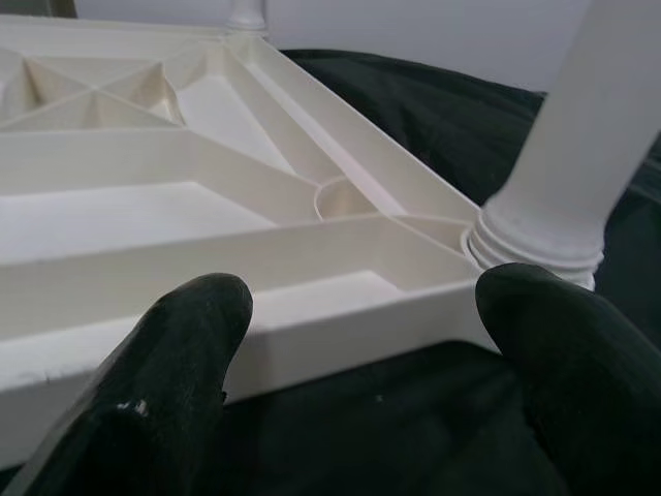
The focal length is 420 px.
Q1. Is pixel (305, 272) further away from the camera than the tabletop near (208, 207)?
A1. No

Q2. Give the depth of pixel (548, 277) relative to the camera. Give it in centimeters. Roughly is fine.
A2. 9 centimetres

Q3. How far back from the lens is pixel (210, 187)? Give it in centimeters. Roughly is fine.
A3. 21 centimetres

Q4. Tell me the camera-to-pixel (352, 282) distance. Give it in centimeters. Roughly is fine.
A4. 17 centimetres

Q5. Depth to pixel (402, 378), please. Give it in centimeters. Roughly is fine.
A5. 14 centimetres

